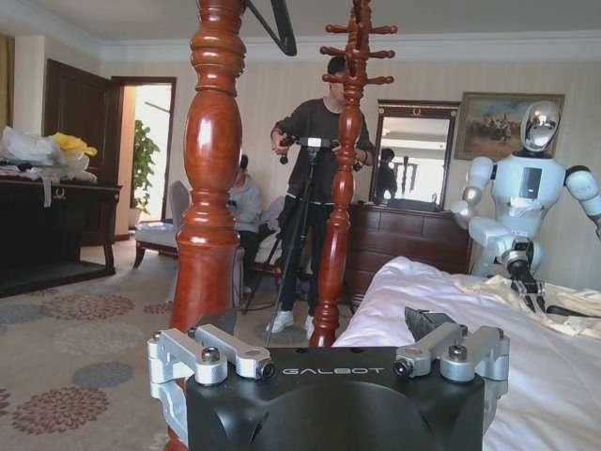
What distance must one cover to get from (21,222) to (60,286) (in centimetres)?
55.1

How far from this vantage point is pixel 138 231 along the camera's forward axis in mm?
3638

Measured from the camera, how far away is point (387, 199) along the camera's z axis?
3598 mm

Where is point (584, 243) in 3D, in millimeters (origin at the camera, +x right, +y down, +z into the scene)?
(2450, 116, 3191)

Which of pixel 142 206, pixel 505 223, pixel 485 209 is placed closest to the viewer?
pixel 505 223

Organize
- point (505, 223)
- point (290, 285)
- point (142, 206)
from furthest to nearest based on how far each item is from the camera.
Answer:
point (142, 206)
point (290, 285)
point (505, 223)

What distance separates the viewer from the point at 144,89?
181.93 inches

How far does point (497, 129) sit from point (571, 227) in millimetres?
1077

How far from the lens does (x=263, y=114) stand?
4.00 m

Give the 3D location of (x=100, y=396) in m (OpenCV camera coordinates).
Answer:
(-0.823, 0.679, 1.497)

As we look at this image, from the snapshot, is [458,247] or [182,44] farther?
[182,44]

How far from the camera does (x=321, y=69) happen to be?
380.7cm

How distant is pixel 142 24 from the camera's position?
12.830ft

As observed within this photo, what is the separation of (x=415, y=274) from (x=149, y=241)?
9.248ft

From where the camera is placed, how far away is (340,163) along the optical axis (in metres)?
1.35

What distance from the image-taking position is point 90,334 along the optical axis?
206.6 cm

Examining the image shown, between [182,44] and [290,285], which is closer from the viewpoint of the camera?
[290,285]

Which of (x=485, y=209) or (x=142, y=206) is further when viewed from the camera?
(x=142, y=206)

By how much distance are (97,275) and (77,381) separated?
5.831ft

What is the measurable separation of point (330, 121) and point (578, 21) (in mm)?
2390

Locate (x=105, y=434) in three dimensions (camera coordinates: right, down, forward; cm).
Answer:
(-69.2, 71.7, 128.8)

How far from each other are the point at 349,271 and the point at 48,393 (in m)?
2.35

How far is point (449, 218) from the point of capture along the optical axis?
3.03 meters
